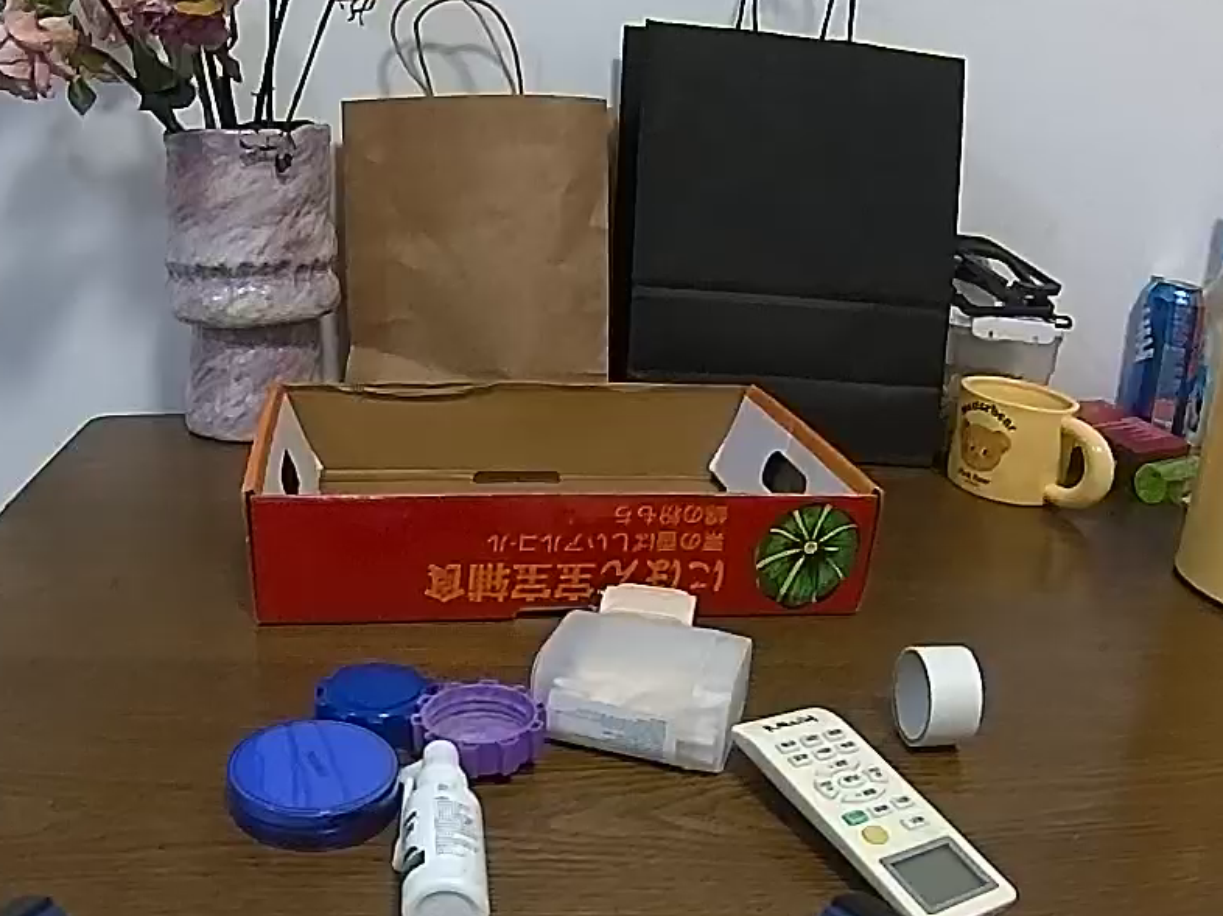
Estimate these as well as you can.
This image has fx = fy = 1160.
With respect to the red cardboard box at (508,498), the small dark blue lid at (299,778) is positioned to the left in the frame.
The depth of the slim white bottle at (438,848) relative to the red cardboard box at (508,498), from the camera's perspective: closer.
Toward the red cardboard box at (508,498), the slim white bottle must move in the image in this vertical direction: up.
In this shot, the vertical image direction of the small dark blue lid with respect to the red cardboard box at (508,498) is down.
